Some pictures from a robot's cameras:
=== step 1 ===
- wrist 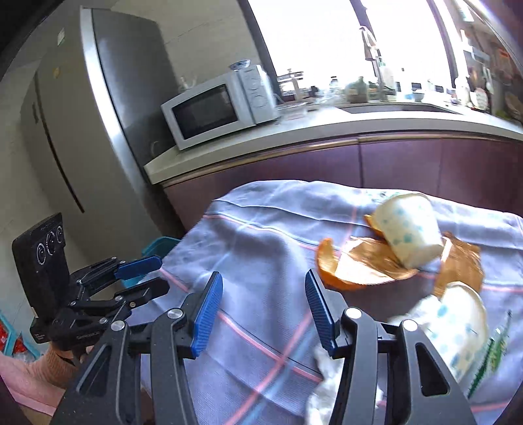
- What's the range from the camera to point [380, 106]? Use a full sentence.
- Point [380, 106] has a depth from the camera of 77.0 cm.
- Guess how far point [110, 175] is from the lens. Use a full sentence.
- From where the picture was taken, point [110, 175] is about 60.1 cm away.
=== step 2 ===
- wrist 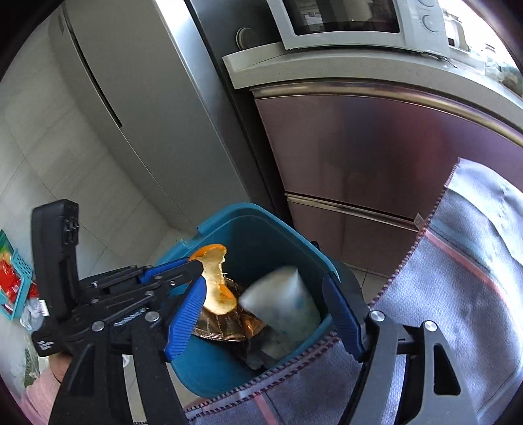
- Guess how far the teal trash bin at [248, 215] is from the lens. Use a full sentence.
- The picture puts the teal trash bin at [248, 215] at a depth of 26.6 cm.
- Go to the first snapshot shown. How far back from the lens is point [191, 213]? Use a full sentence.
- Measured from the camera, point [191, 213] is 78.5 cm away.
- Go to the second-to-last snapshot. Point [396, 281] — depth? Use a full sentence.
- Point [396, 281] lies at roughly 18.8 cm from the camera.
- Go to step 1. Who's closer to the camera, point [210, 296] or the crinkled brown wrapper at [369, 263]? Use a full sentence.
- In the depth comparison of point [210, 296] and the crinkled brown wrapper at [369, 263], the closer one is point [210, 296].
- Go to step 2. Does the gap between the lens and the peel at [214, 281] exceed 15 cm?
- Yes.
